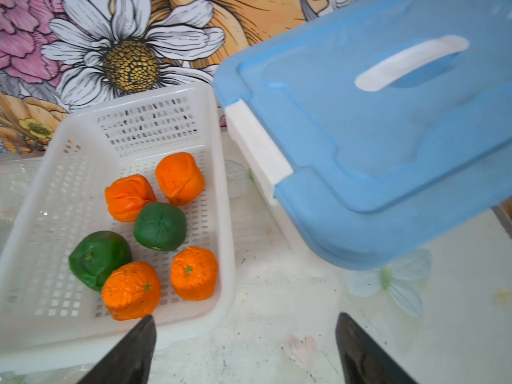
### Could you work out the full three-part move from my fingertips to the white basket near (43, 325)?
Left: 22.5 centimeters, down: 13.6 centimeters and forward: 9.2 centimeters.

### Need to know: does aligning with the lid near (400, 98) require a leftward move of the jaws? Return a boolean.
False

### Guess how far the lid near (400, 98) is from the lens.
17.8 centimeters.

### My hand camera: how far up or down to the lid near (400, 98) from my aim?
Up: 7.9 centimeters.

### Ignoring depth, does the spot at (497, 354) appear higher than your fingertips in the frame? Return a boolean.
False.

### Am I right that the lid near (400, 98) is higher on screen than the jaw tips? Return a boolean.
True.

